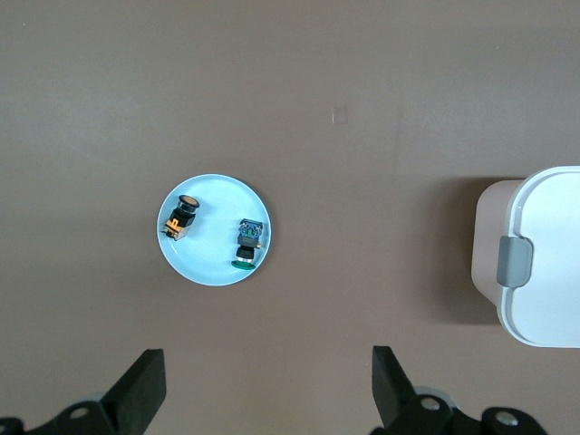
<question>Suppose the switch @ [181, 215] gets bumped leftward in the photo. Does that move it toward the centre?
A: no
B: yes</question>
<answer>A: no</answer>
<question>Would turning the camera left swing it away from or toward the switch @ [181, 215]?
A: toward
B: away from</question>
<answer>A: toward</answer>
